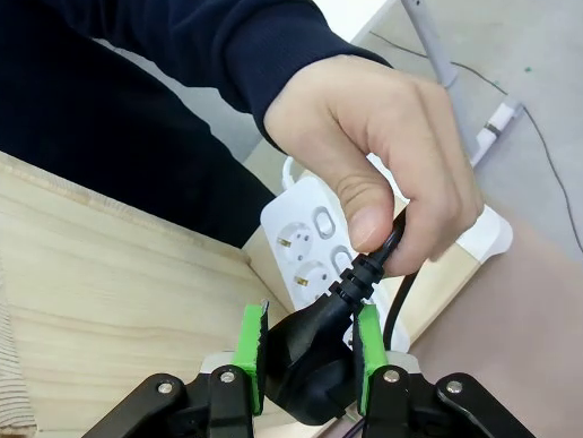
> What is the true 3D distance from the round plug at pixel column 310, row 360 to the point at column 313, row 135?
9.5cm.
> Let me know how far beyond the point at column 313, row 135 the power strip at pixel column 310, row 234 sits along the viewing direction.
18.0cm.
> Is the gap between the camera and the round plug at pixel column 310, row 360 smaller than 9cm? True or false?
False.
> What is the range offset of the point at column 217, row 323 behind the point at column 341, row 154?
9.2cm.
